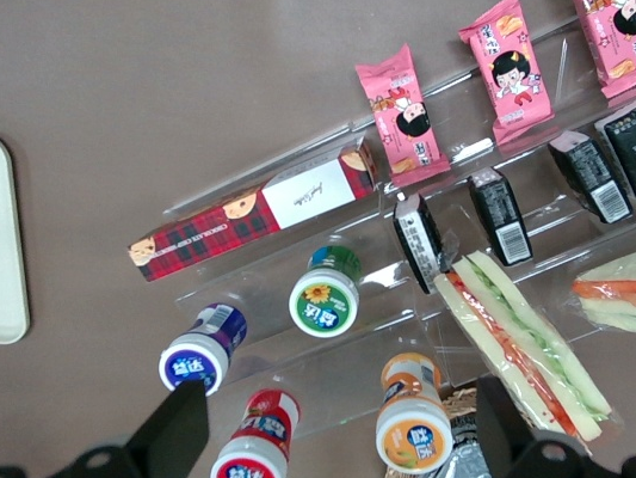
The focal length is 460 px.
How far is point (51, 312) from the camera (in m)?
0.574
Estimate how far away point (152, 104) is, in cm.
50.1
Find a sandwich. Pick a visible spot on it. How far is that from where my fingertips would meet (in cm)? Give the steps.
Where the fingertips would meet: pixel (346, 382), depth ~ 15.5 cm
Sandwich: pixel (543, 375), depth ~ 31.3 cm
Forward = object depth - fingertip depth = 31.3 - 15.5 = 15.8 cm
Right of the fingertips ~ 12.5 cm
Down from the fingertips ~ 5.0 cm
Distance = sqrt(forward**2 + right**2 + down**2) = sqrt(15.8**2 + 12.5**2 + 5.0**2) = 20.8 cm
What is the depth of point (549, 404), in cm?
30.5
